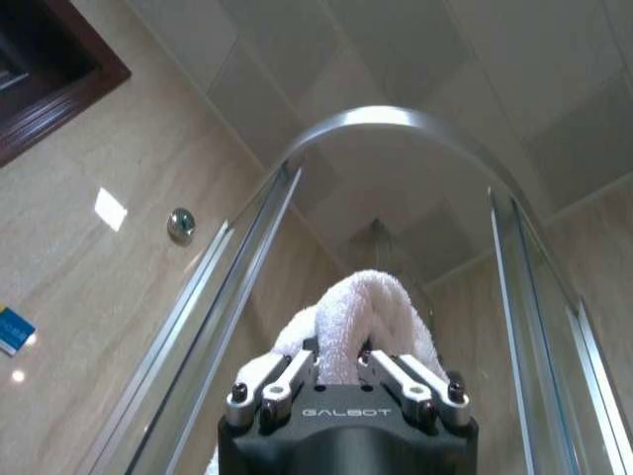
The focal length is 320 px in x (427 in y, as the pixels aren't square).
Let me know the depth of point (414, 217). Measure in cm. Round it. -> I'd estimate 134 centimeters.
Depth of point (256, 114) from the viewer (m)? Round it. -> Looks like 1.36 meters.
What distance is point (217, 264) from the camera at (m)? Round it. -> Somewhere near 1.13 meters.
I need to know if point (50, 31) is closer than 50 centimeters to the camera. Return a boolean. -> False
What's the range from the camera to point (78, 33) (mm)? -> Its depth is about 1085 millimeters.
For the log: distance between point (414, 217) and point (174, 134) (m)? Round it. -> I get 0.99 meters.
